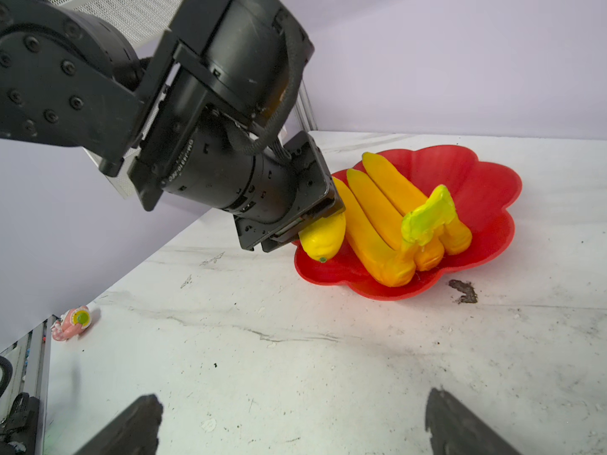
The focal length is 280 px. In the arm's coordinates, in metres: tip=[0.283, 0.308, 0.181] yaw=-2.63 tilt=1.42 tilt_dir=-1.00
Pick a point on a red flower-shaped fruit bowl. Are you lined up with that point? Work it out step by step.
Red flower-shaped fruit bowl: at (481, 184)
Going straight down, the gripper lands: below the image
Offset right in the image ≈ 0.189 m
Offset up in the image ≈ 0.243 m
Image right, in the arm's axes = (cos(yaw), sin(yaw)) = (cos(-2.63), sin(-2.63)) = (-0.872, -0.490)
Image up, in the arm's axes = (-sin(yaw), cos(yaw)) = (0.490, -0.872)
Move = offset right × image right + offset up × image up = 0.189 × (-0.872, -0.490) + 0.243 × (0.490, -0.872) = (-0.046, -0.305) m
Goal = tip + move = (0.283, 0.308) + (-0.046, -0.305) = (0.237, 0.003) m
Length of the move = √((-0.046)² + (-0.305)²) = 0.308 m
Lined up (within 0.02 m)? 0.308 ≥ 0.02, so no
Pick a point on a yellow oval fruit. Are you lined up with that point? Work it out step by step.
Yellow oval fruit: at (323, 238)
Going straight down, the gripper lands: below the image
Offset right in the image ≈ 0.011 m
Offset up in the image ≈ 0.179 m
Image right, in the arm's axes = (cos(yaw), sin(yaw)) = (cos(-2.63), sin(-2.63)) = (-0.872, -0.490)
Image up, in the arm's axes = (-sin(yaw), cos(yaw)) = (0.490, -0.872)
Move = offset right × image right + offset up × image up = 0.011 × (-0.872, -0.490) + 0.179 × (0.490, -0.872) = (0.078, -0.161) m
Goal = tip + move = (0.283, 0.308) + (0.078, -0.161) = (0.361, 0.147) m
Length of the move = √(0.078² + (-0.161)²) = 0.179 m
Lined up (within 0.02 m)? 0.179 ≥ 0.02, so no
